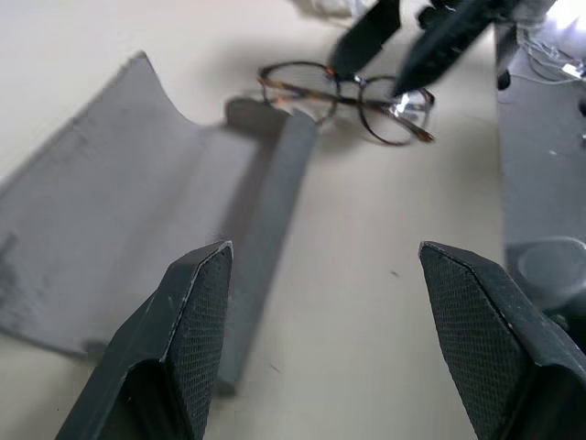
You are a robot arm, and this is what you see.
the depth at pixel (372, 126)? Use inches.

~10.2 in

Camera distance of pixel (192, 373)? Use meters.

~0.068 m

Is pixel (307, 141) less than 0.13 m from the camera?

no

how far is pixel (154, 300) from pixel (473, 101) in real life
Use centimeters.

~31.3 cm

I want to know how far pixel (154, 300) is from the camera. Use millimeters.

~69 mm

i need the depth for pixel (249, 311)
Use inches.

~5.7 in

